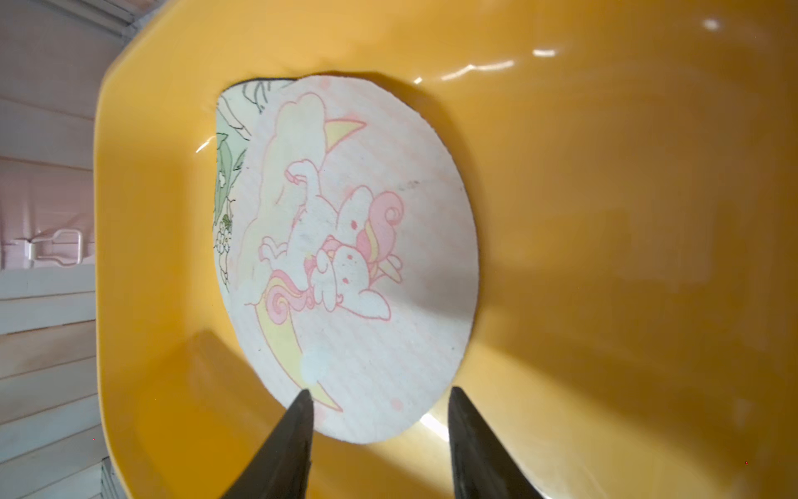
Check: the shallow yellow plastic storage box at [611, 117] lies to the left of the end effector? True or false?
false
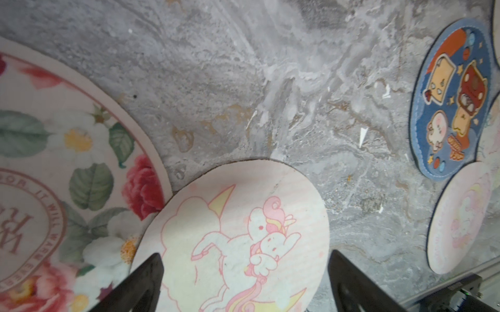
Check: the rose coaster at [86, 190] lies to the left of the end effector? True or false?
true
